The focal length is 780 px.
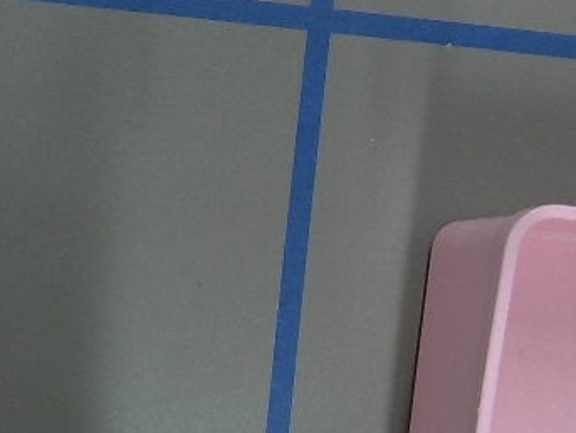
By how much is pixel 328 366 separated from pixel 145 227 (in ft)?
0.328

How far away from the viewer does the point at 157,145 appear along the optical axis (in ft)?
1.077

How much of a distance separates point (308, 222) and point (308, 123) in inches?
1.68

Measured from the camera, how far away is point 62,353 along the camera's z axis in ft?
1.074

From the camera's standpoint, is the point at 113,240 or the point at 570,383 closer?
the point at 113,240

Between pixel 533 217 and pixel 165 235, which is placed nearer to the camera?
pixel 533 217

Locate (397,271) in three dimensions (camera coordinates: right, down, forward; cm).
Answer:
(4.7, 2.4, 34.2)

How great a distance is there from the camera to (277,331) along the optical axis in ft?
1.107

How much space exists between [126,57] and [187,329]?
119 millimetres

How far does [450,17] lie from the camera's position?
34.0cm

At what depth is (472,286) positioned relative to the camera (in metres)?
0.273

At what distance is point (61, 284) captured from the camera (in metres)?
0.326

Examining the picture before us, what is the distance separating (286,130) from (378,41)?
0.181ft

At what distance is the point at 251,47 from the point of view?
13.04 inches

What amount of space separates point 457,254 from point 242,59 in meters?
0.121

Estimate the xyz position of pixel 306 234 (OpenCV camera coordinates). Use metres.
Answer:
(0.008, 0.008, 0.337)

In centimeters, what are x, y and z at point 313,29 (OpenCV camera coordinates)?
(1.1, -8.0, 33.4)

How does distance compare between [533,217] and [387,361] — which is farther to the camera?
[387,361]

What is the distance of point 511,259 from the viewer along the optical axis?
9.53 inches

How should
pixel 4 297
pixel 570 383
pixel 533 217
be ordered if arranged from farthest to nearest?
1. pixel 570 383
2. pixel 4 297
3. pixel 533 217

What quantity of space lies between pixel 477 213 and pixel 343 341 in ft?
0.265

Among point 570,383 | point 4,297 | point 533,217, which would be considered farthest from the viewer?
point 570,383

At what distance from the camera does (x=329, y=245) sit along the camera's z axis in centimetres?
33.9
